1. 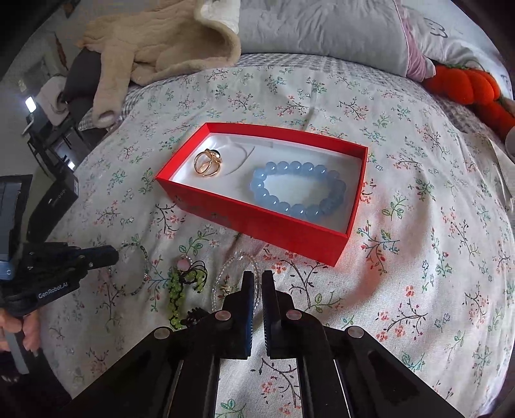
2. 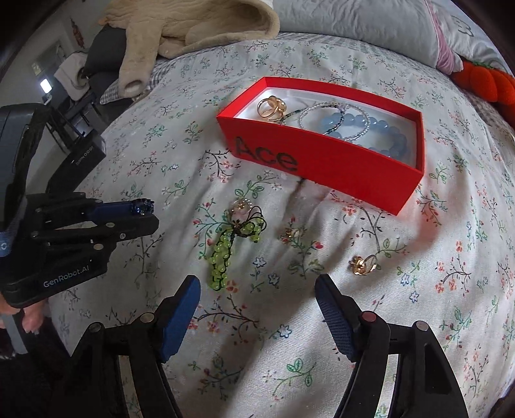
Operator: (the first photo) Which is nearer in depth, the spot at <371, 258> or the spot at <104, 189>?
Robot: spot at <371, 258>
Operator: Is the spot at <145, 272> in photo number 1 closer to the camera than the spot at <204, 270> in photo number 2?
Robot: Nope.
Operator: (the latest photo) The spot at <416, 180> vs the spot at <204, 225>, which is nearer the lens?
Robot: spot at <416, 180>
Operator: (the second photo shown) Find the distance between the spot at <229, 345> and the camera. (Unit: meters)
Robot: 0.12
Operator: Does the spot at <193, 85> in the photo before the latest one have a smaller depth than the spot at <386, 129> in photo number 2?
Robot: Nope.
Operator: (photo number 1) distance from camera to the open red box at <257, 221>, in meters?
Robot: 0.15
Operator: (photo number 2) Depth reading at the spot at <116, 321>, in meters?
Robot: 0.14
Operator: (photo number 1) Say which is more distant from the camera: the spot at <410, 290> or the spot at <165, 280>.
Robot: spot at <165, 280>
